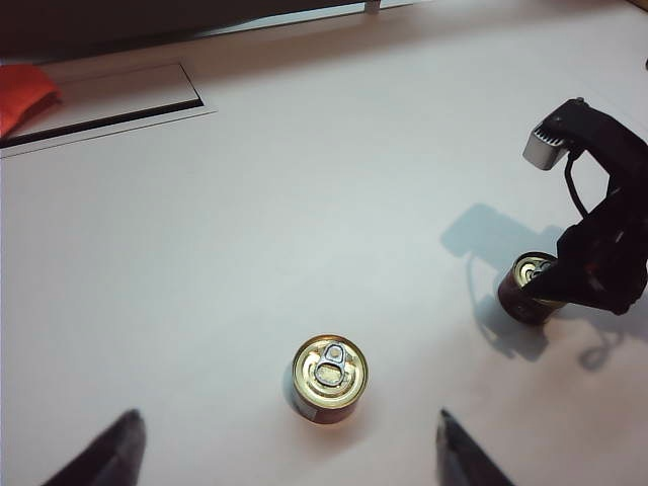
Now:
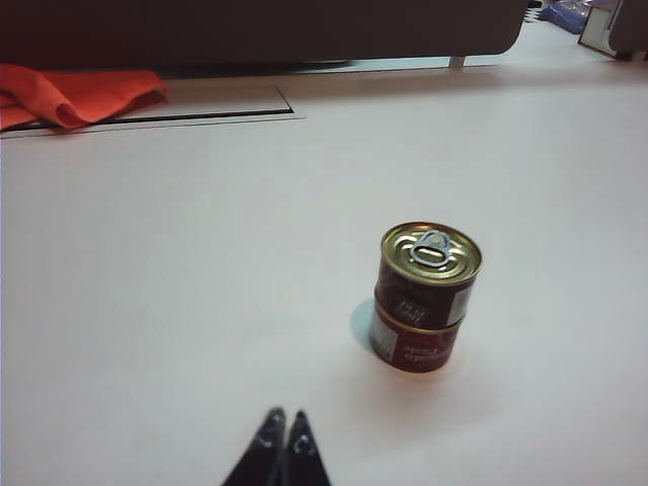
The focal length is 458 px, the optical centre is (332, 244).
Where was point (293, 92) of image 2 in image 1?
[199, 71]
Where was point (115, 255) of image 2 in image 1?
[49, 336]
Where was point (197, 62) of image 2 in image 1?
[86, 42]
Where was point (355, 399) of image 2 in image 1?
[283, 461]
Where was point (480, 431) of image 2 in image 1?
[380, 473]
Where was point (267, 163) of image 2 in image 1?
[183, 187]
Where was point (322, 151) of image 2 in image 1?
[237, 162]
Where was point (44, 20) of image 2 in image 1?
out of view
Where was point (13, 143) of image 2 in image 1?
out of view
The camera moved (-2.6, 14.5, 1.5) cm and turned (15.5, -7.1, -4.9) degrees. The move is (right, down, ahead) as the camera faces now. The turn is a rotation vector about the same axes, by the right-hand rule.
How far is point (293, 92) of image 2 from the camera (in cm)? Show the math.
Same point in image 1: (199, 71)
Lens distortion: small
With the camera's turn undone = (199, 71) rotated by (-15.5, 7.1, 4.9) degrees = (274, 198)
Parallax in y = 198 − 92 = 106 px
Pixels from centre = 198 − 244 = -46 px
Depth = (focal length × move down − pixels from centre × move ahead) / parallax = (458 × 14.5 − (-46) × 1.5) / 106 = (6641 − (-69)) / 106 = 6710 / 106 = 63.3 cm
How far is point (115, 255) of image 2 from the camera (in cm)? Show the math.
Same point in image 1: (49, 336)
Lens distortion: small
With the camera's turn undone = (49, 336) rotated by (-15.5, 7.1, 4.9) degrees = (90, 440)
Parallax in y = 440 − 255 = 185 px
Pixels from centre = 440 − 244 = 196 px
Depth = (focal length × move down − pixels from centre × move ahead) / parallax = (458 × 14.5 − 196 × 1.5) / 185 = (6641 − 294) / 185 = 6347 / 185 = 34.3 cm
